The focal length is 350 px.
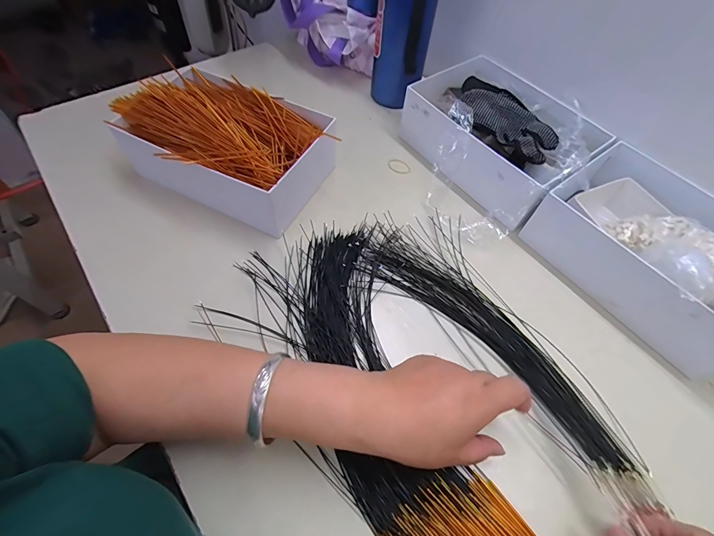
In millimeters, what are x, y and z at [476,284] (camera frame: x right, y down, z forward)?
(139, 19, 407)

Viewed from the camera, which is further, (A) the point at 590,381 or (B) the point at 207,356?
(A) the point at 590,381

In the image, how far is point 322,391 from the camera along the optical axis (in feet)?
0.83

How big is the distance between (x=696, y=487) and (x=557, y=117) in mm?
439

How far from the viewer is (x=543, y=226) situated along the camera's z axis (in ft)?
1.36

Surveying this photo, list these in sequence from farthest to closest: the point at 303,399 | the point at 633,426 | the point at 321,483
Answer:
the point at 633,426 → the point at 321,483 → the point at 303,399

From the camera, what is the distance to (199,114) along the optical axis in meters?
0.43

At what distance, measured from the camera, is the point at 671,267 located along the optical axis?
32.2 centimetres

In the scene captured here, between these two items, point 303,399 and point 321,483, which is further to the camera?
point 321,483

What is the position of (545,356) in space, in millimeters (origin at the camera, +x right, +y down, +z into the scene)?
(197, 93, 366)

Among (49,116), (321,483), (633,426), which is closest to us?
(321,483)

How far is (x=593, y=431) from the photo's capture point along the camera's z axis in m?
0.32

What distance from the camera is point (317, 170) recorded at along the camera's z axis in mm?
438

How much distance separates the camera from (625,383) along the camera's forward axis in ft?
1.17

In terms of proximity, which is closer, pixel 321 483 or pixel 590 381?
pixel 321 483

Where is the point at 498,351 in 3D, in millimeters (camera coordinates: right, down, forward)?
(147, 87, 362)

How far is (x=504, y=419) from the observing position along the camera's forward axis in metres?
0.33

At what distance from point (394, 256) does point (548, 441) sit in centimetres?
23.4

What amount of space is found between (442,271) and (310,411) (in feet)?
0.76

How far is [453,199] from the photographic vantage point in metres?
0.43

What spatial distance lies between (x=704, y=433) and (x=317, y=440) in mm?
372

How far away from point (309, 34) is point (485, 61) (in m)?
0.29

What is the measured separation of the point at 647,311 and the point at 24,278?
141.7 centimetres
